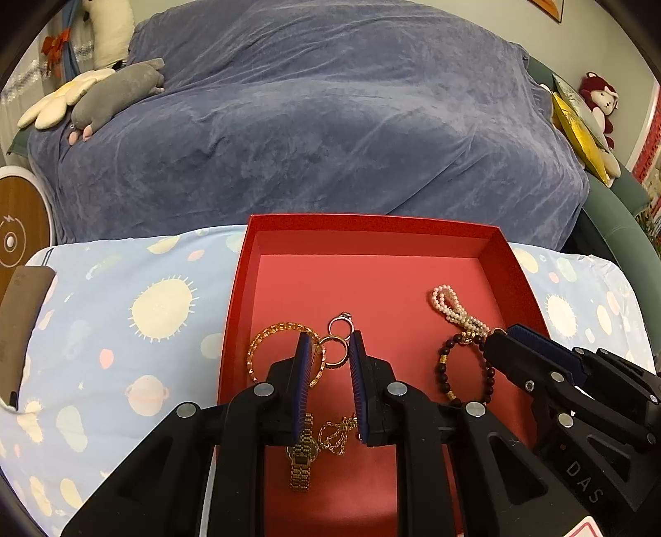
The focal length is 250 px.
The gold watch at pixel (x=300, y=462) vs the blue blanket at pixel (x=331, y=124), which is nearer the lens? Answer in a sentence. Looking at the gold watch at pixel (x=300, y=462) and the blue blanket at pixel (x=331, y=124), what sits nearer the lens is the gold watch.
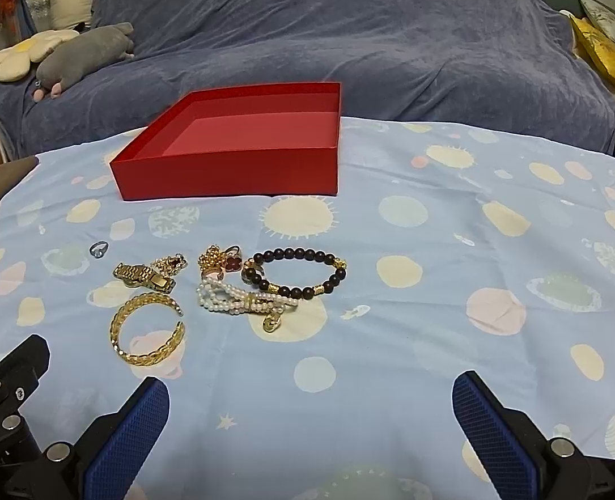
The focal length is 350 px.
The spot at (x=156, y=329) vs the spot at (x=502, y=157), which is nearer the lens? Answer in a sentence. Looking at the spot at (x=156, y=329) and the spot at (x=502, y=157), what sits nearer the lens is the spot at (x=156, y=329).
